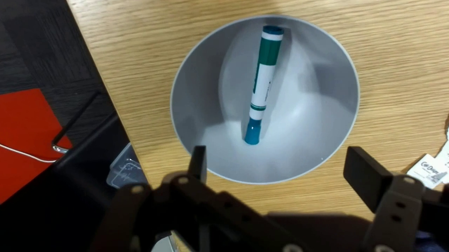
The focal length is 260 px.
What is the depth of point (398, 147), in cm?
33.5
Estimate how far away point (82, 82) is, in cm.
106.0
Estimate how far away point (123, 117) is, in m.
0.312
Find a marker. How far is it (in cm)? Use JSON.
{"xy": [262, 82], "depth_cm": 25.6}
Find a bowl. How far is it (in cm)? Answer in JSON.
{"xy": [201, 94], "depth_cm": 27.8}
